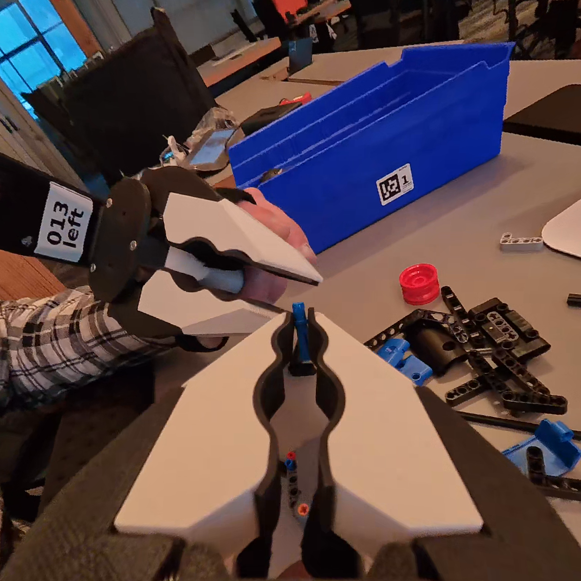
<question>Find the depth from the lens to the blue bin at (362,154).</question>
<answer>approx. 40.2 centimetres</answer>
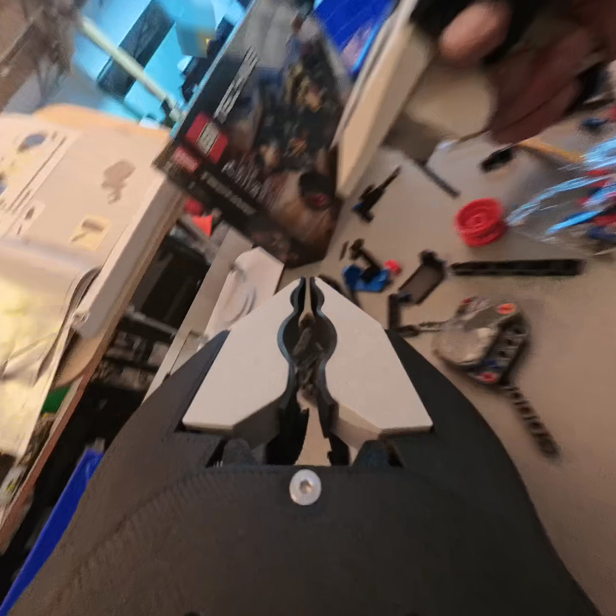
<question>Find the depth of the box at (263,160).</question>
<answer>approx. 26.2 centimetres</answer>
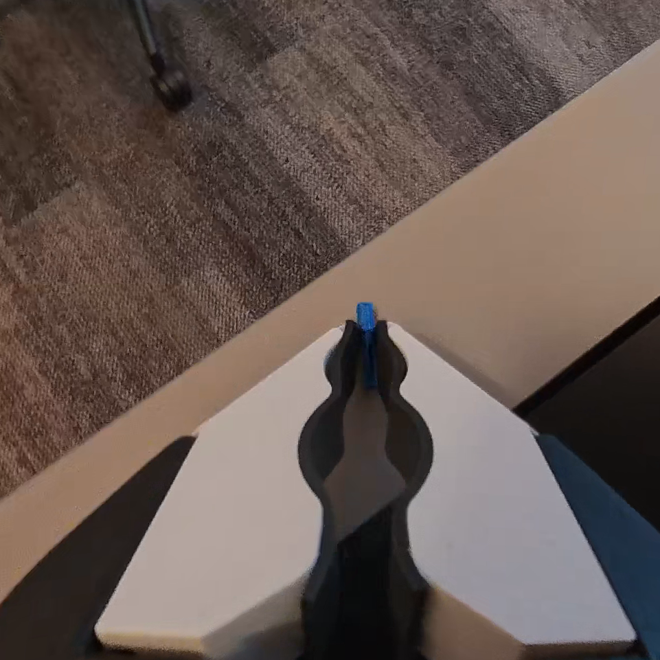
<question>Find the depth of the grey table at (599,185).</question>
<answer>approx. 16.3 centimetres</answer>
